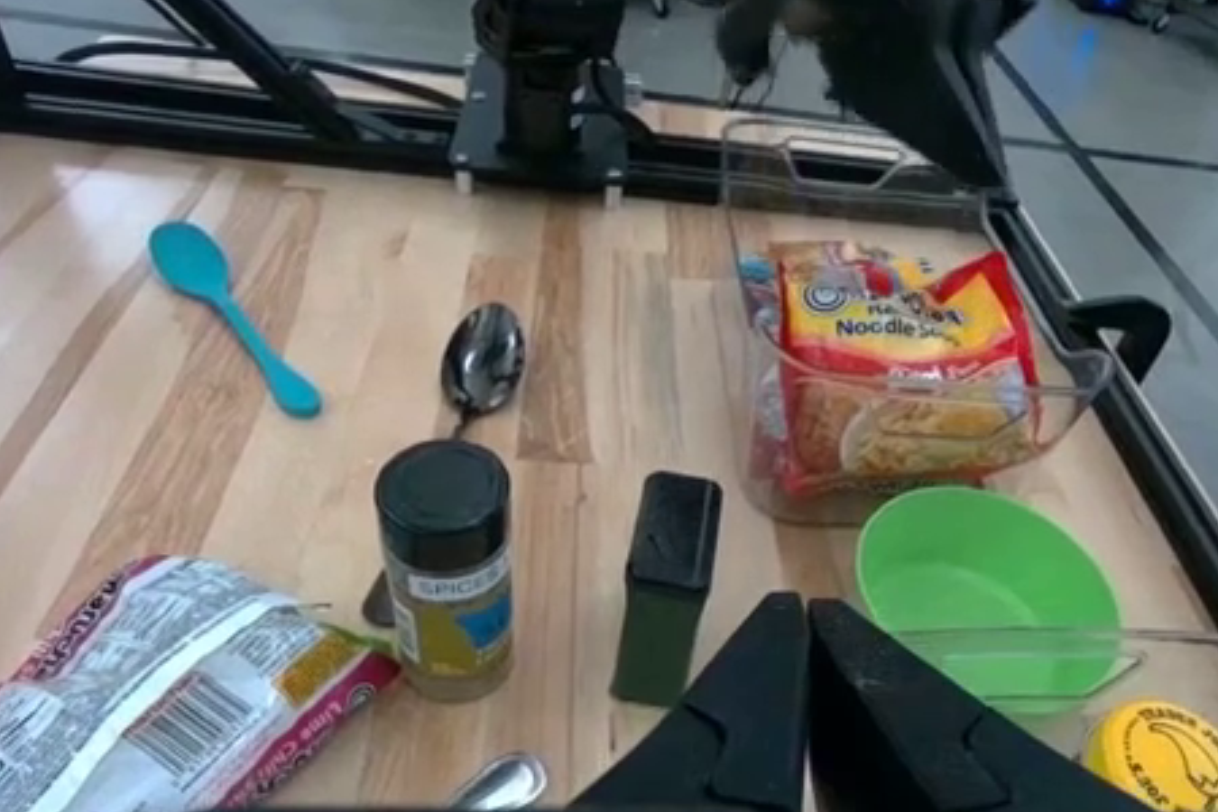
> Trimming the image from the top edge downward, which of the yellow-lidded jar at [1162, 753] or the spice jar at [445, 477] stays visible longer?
the yellow-lidded jar
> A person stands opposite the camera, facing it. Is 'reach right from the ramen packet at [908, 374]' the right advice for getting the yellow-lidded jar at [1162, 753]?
no
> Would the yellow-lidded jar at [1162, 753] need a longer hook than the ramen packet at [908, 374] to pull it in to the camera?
no
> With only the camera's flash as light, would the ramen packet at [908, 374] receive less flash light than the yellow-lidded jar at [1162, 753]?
yes
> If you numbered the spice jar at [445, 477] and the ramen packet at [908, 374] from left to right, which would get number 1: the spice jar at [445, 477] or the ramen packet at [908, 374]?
the spice jar
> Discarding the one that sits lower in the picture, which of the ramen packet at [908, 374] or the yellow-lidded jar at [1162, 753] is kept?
the ramen packet
